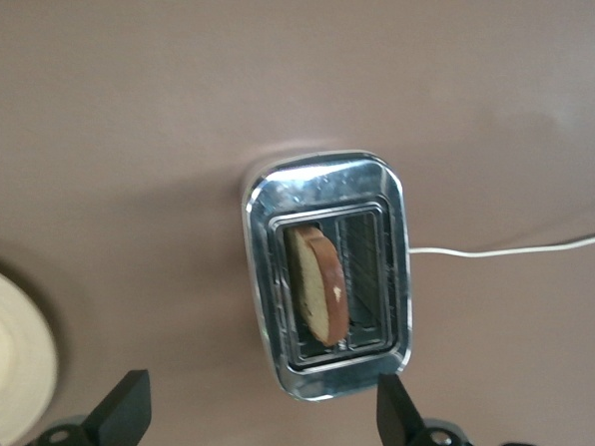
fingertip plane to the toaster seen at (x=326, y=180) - 199 mm
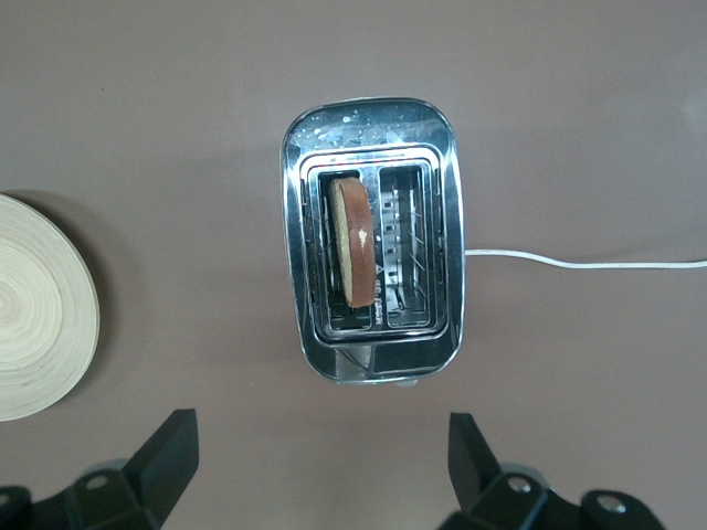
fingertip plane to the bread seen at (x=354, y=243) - 165 mm
